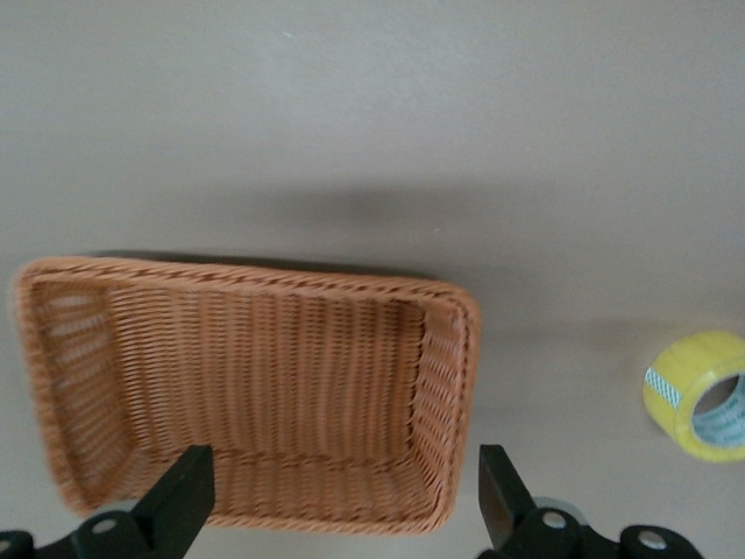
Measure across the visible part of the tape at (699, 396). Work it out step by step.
True size ≈ 11.1 cm
Opposite edges: (693, 334), (693, 455)
Size in pixels = 455 − 334 = 121 px
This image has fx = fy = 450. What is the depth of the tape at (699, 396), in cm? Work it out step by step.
Depth = focal length × true size ÷ size in pixels = 450 × 11.1 ÷ 121 = 41.3 cm
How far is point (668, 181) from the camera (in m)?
0.364
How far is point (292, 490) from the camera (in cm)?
42.3
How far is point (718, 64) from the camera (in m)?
0.334
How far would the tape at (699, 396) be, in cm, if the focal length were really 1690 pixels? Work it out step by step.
Depth = focal length × true size ÷ size in pixels = 1690 × 11.1 ÷ 121 = 155.0 cm
